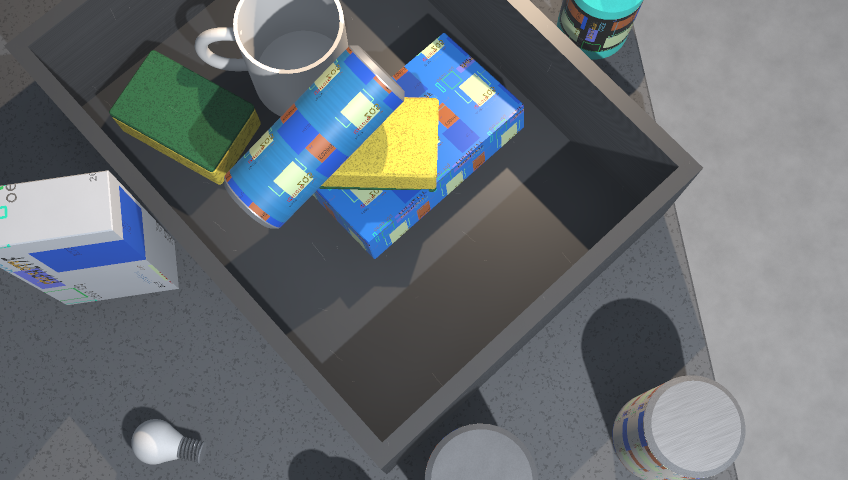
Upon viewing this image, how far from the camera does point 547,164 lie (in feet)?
2.73

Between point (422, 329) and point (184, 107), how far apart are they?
0.834ft

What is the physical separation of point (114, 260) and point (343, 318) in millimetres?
185

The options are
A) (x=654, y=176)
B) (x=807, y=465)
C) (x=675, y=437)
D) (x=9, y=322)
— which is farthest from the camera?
(x=807, y=465)

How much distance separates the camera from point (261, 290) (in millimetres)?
807

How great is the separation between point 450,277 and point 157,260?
8.82 inches

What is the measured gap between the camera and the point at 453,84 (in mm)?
804

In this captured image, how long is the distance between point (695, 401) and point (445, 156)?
260mm

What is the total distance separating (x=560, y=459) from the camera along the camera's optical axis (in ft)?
2.55

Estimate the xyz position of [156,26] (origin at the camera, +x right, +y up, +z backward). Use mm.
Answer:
(-217, 173, -833)

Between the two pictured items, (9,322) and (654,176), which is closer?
(654,176)

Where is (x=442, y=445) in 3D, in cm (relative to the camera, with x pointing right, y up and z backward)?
(1.2, -13.5, -67.3)

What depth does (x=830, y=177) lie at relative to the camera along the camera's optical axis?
1.70 metres

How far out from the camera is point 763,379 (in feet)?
5.31

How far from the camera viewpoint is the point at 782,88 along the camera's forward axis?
174.1 cm

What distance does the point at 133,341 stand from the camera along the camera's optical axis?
799 mm

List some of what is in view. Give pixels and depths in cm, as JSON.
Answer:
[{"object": "mug", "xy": [280, 46], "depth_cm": 85.4}, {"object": "sponge", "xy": [185, 116], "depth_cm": 80.1}]
